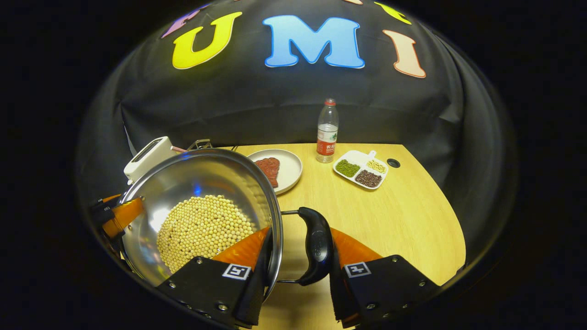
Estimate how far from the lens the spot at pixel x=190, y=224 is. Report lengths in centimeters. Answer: About 16.4 cm from the camera.
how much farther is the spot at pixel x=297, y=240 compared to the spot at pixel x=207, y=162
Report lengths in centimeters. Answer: Approximately 8.5 cm.
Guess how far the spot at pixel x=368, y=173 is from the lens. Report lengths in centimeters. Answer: The depth is 40.8 cm.
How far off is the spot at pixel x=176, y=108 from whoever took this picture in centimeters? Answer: Its depth is about 42.8 cm.
